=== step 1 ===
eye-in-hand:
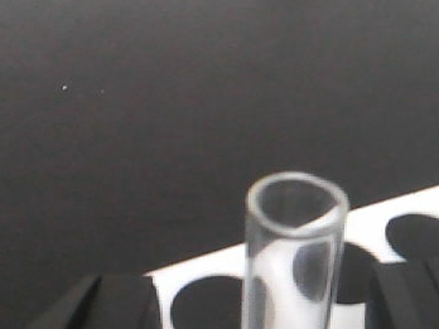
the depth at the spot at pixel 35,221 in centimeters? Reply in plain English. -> Close to 31.1 cm.
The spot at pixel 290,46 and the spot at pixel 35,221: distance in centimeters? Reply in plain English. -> That's roughly 25.2 cm.
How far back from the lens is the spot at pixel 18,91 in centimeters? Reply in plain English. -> 40.8 cm or so.
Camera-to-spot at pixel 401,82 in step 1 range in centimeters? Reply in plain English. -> Roughly 43.9 cm.
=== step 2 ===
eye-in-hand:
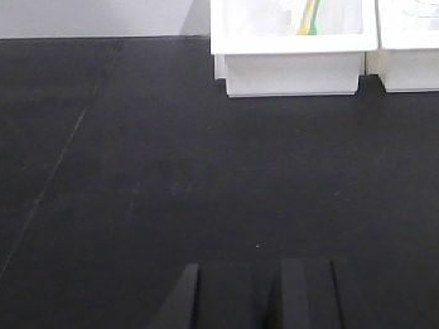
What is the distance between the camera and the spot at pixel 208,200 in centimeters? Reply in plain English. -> It's roughly 45.7 cm from the lens.
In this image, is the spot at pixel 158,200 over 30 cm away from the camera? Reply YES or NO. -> YES.
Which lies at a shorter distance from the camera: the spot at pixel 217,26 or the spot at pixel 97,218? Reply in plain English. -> The closer one is the spot at pixel 97,218.
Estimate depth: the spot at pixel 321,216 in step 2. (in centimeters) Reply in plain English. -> I'd estimate 43.3 cm.
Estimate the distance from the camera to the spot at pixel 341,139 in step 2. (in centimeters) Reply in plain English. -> It's roughly 53.1 cm from the lens.
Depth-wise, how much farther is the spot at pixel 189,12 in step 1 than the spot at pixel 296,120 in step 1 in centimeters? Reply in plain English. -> My estimate is 13.0 cm.
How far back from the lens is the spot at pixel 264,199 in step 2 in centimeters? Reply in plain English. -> Approximately 45.5 cm.
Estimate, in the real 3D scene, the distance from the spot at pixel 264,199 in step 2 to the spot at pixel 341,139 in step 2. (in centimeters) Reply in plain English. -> 11.5 cm
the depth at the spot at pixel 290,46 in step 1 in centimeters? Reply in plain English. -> The depth is 48.0 cm.
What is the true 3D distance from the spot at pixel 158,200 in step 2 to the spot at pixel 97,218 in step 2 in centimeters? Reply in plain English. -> 4.5 cm
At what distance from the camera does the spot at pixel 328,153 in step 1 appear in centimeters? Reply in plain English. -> I'd say 36.5 cm.
